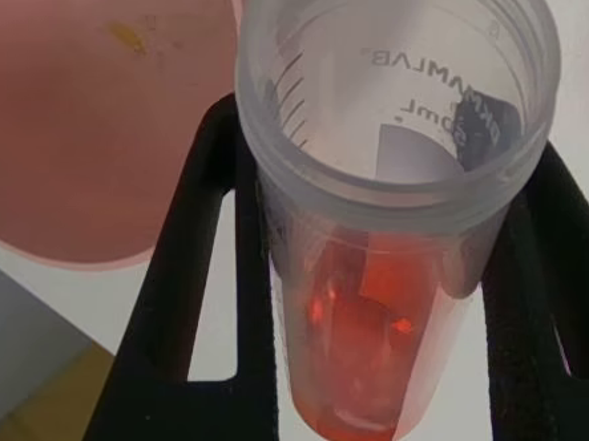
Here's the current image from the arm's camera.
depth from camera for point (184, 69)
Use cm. approx. 29.8 cm
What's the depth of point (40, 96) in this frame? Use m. approx. 0.305 m
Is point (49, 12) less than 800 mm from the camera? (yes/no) yes
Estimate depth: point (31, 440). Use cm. approx. 180.8 cm
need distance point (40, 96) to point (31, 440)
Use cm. approx. 164.5 cm
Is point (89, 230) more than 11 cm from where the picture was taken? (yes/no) yes
